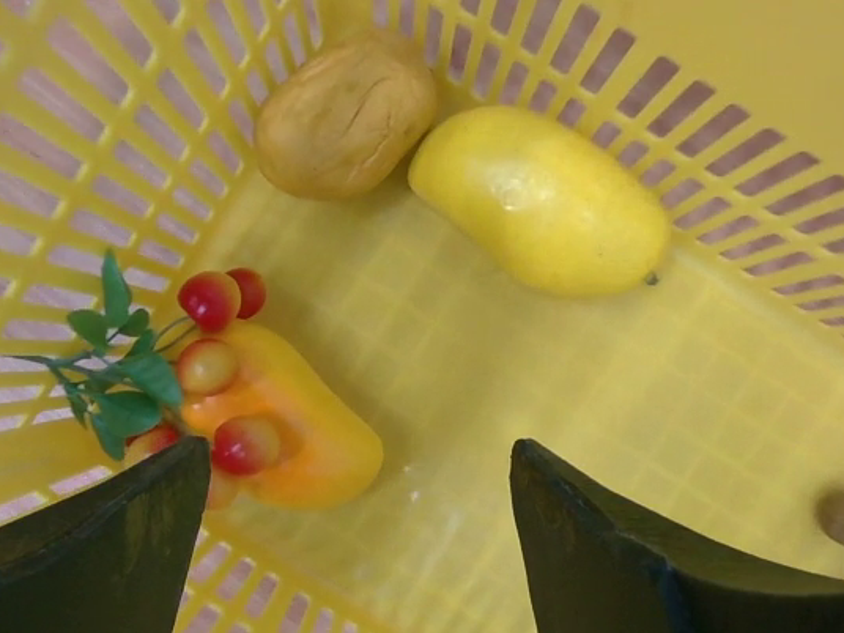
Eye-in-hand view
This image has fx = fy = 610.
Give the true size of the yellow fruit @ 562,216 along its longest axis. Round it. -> 5 in
